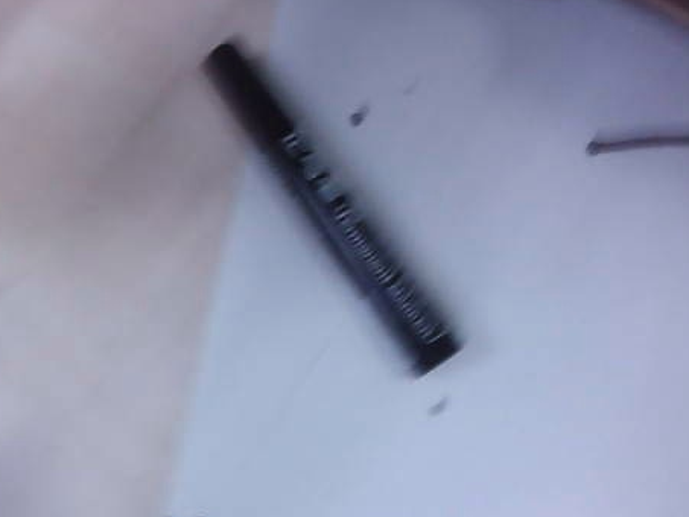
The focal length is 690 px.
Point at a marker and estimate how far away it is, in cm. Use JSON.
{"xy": [330, 206], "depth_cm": 23.5}
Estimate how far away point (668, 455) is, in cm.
21.8
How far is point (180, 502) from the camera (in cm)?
22.3
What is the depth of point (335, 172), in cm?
25.3
